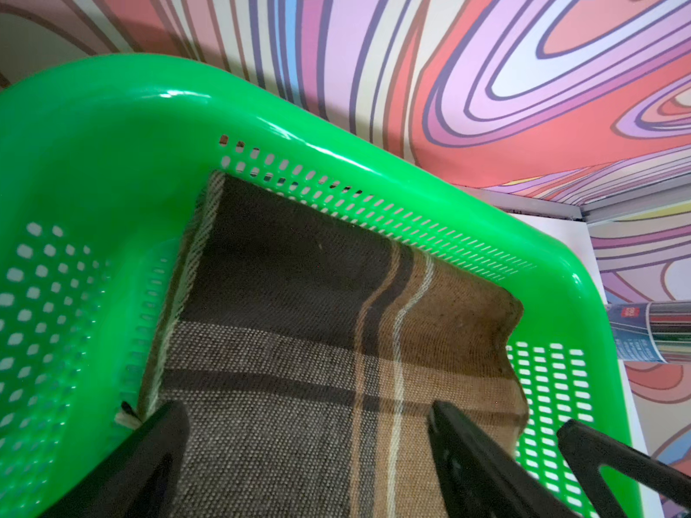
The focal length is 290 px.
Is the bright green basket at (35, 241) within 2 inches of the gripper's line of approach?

no

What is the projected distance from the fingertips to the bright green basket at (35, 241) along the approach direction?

1.0 inches

